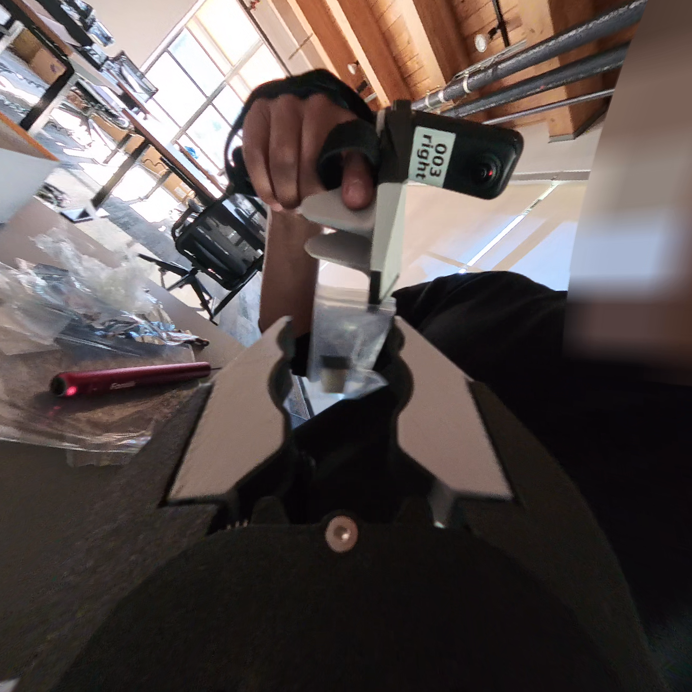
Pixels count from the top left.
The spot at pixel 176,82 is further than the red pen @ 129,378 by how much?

about 429 centimetres

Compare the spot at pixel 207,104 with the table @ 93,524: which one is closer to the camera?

the table @ 93,524

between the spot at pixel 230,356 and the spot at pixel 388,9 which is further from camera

the spot at pixel 388,9

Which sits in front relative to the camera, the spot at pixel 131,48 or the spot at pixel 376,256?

the spot at pixel 376,256

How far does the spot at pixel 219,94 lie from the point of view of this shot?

about 474 centimetres

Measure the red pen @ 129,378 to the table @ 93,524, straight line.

about 24 centimetres

